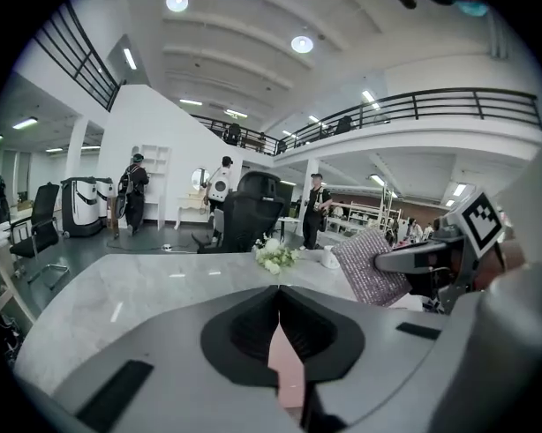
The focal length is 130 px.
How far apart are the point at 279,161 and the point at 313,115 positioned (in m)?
2.10

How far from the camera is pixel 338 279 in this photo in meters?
0.49

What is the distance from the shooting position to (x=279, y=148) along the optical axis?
518.0 centimetres

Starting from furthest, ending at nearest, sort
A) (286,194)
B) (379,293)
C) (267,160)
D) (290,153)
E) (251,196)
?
(267,160)
(290,153)
(286,194)
(251,196)
(379,293)

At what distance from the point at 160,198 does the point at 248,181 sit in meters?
2.89

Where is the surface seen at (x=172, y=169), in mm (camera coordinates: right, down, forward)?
(-2346, -1121, 2709)

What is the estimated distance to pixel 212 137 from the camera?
3.09m

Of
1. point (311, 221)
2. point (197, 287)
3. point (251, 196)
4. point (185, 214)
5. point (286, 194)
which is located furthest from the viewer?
point (185, 214)

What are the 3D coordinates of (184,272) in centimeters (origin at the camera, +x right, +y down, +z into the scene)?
(-30.2, 19.0, 39.7)

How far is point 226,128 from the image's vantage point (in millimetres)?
4340

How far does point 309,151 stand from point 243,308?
4.15 m

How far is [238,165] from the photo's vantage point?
361.1 cm

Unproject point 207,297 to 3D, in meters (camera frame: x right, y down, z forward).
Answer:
(-0.179, 0.223, 0.315)

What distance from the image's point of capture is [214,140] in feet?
10.32

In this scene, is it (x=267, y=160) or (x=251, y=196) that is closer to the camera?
(x=251, y=196)

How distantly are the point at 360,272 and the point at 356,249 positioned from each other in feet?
0.12

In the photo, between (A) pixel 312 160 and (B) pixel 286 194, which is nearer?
(B) pixel 286 194

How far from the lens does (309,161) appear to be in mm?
3577

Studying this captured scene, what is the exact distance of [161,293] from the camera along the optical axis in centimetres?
28.0

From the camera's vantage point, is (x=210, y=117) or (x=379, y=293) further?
(x=210, y=117)

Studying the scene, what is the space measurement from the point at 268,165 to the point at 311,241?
3617mm

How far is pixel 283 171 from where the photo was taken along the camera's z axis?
17.763 ft

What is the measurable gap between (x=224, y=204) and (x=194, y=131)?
10.973 ft
